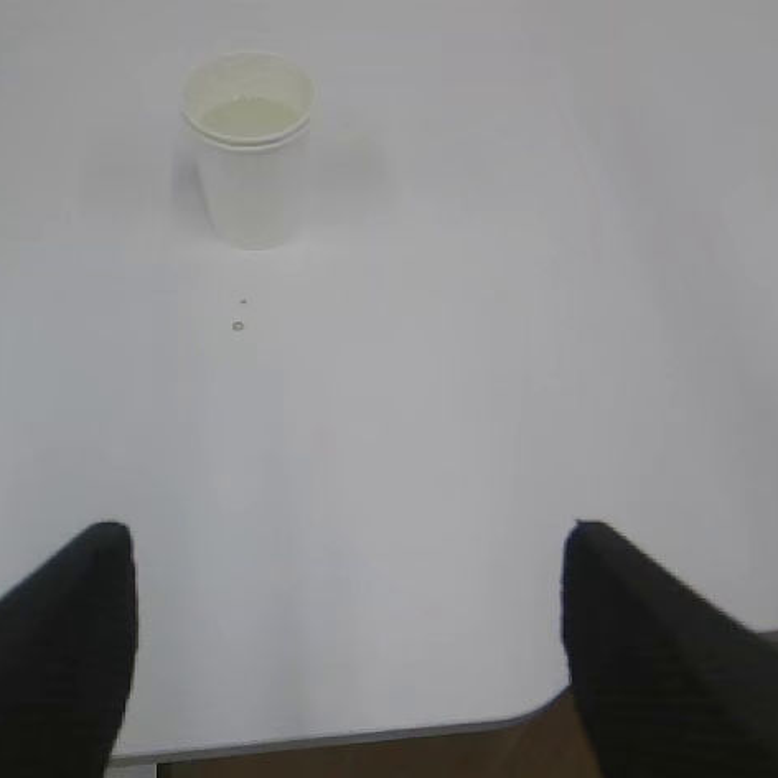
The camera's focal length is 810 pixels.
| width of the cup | 5.7 centimetres |
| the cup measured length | 10.5 centimetres |
